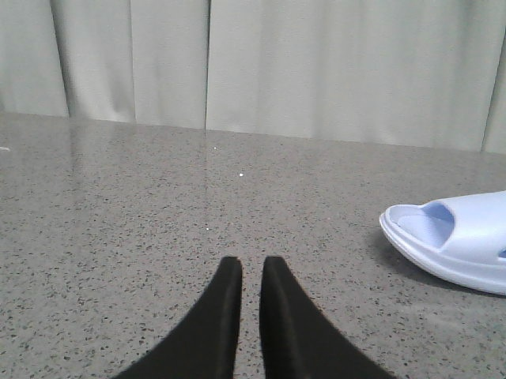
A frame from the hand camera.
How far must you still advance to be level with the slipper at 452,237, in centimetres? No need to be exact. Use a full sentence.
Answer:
Measured along the approach axis, the fingertips are short of the slipper at 452,237 by 14 cm.
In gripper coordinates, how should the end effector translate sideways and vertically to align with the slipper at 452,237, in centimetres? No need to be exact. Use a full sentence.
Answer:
Move the gripper 14 cm to the right and 7 cm down.
